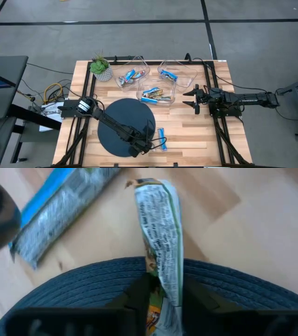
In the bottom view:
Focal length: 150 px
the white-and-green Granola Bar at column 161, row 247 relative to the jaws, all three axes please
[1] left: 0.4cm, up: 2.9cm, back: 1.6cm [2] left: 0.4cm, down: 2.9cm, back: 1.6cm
[1]
